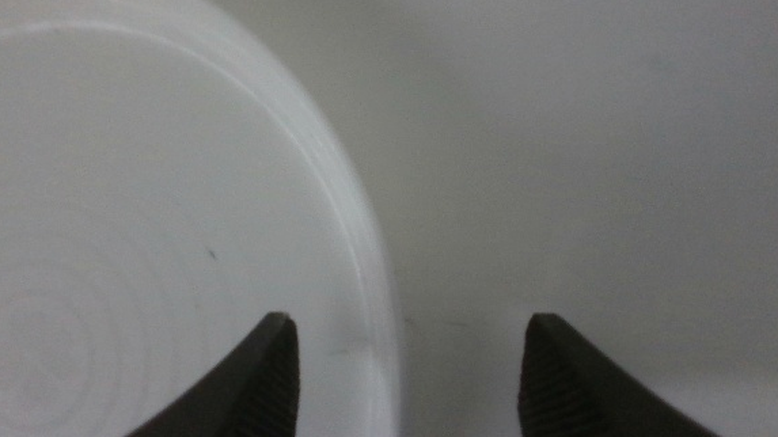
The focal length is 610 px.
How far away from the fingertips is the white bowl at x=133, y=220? 0.080 m.
